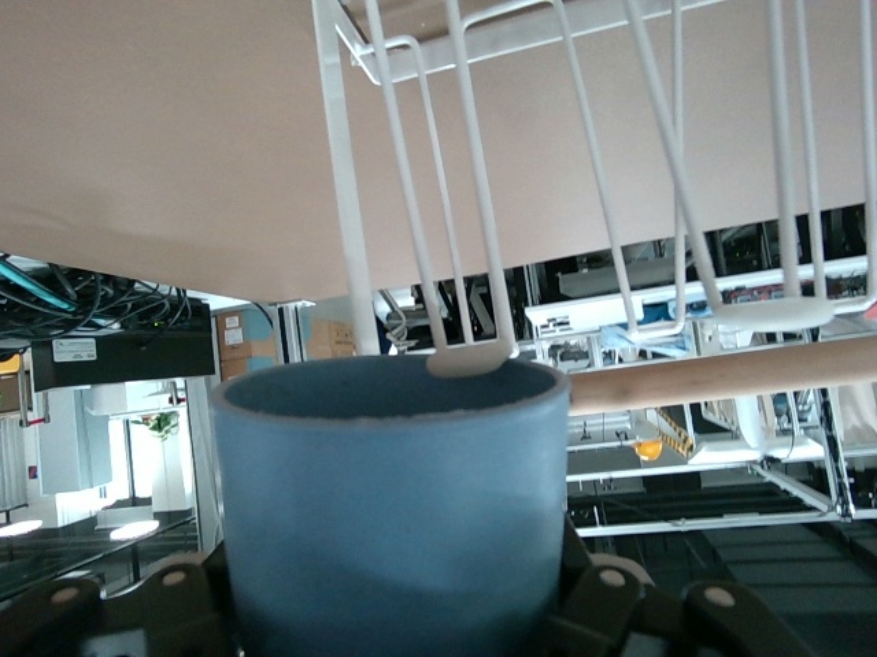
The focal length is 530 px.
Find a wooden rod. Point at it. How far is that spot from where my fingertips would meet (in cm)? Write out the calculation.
Where the fingertips would meet: at (409, 534), depth ≈ 16.4 cm
Wooden rod: at (725, 377), depth ≈ 15.8 cm
Forward = object depth - fingertip depth = 15.8 - 16.4 = -0.6 cm
Right of the fingertips ≈ 9.5 cm
Down from the fingertips ≈ -4.9 cm
Distance = √(forward² + right² + down²) = √((-0.6)² + 9.5² + (-4.9)²) = 10.7 cm
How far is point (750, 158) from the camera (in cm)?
48.0
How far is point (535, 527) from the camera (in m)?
0.095
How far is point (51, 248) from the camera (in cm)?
47.5
